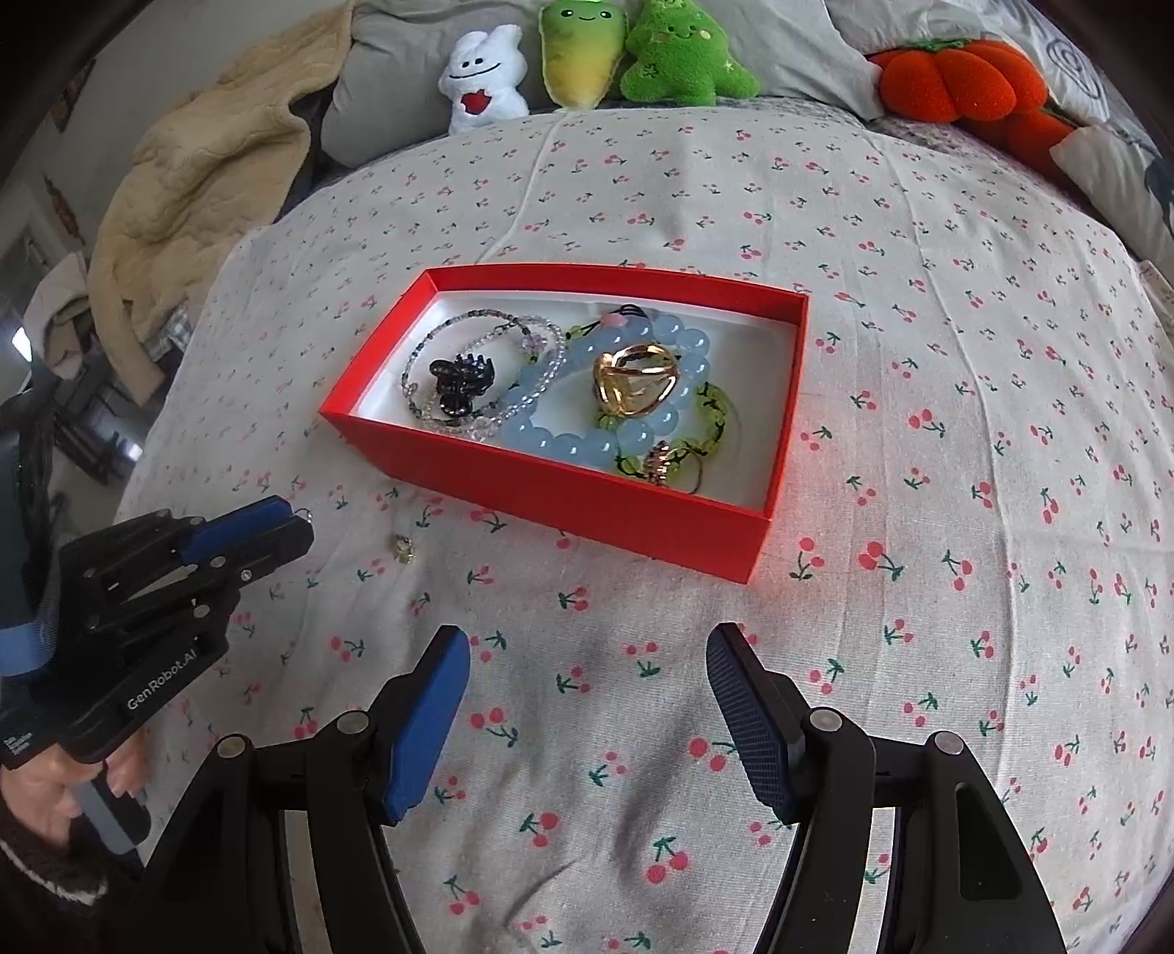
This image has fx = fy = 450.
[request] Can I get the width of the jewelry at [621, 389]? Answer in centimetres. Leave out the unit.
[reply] 2.6
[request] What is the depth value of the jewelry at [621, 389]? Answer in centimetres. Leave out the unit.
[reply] 14.1
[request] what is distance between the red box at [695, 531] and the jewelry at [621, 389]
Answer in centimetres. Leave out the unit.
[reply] 5.1
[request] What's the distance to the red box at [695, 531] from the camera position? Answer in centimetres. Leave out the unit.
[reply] 12.7
